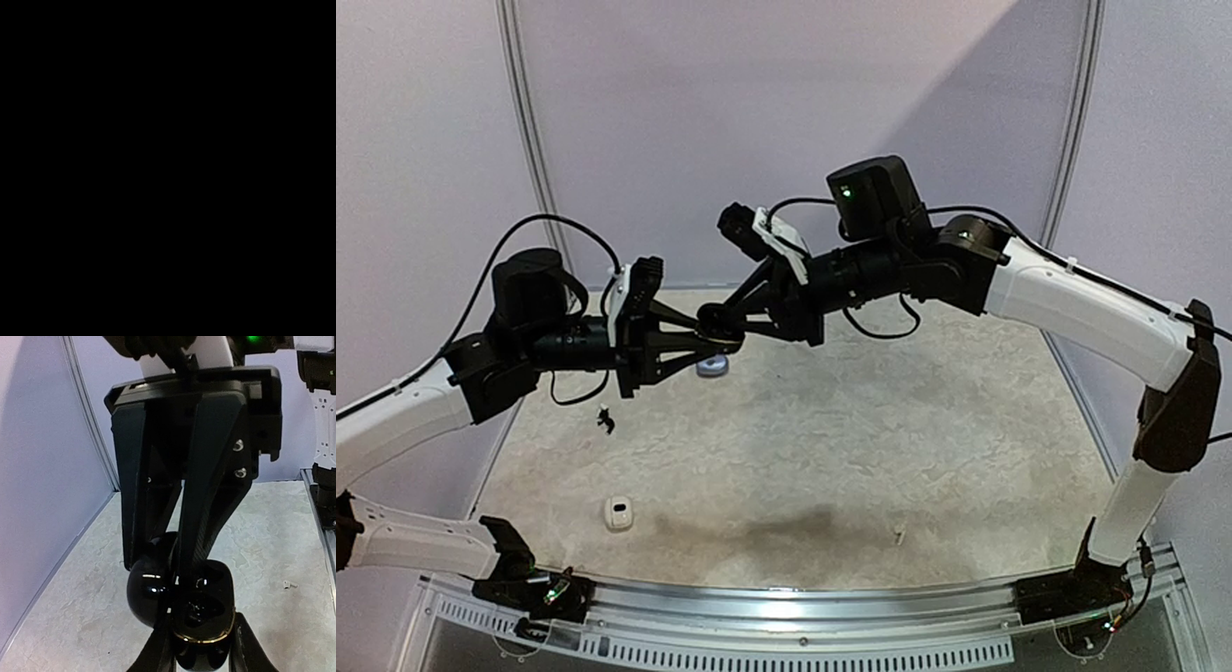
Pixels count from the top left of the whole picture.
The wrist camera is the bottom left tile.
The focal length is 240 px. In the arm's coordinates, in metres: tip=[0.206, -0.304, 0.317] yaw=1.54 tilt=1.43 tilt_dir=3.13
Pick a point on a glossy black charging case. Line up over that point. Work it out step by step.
Glossy black charging case: at (209, 618)
Going straight down, the gripper lands at: (201, 623)
Offset right in the picture ≈ 0.006 m
Offset up in the picture ≈ -0.008 m, after correcting for the viewing angle (in raw pixels, the point is above the landing spot)
Picture right, in the arm's axes = (cos(yaw), sin(yaw)) = (cos(1.54), sin(1.54)) = (0.031, 1.000)
Picture up, in the arm's axes = (-sin(yaw), cos(yaw)) = (-1.000, 0.031)
Move = offset right × picture right + offset up × picture up = 0.006 × (0.031, 1.000) + (-0.008) × (-1.000, 0.031) = (0.008, 0.006) m
Target = tip + move = (0.206, -0.304) + (0.008, 0.006) = (0.214, -0.298) m
Length of the move = √(0.008² + 0.006²) = 0.010 m
Lined up already (within 0.02 m)? 0.010 < 0.02, so yes
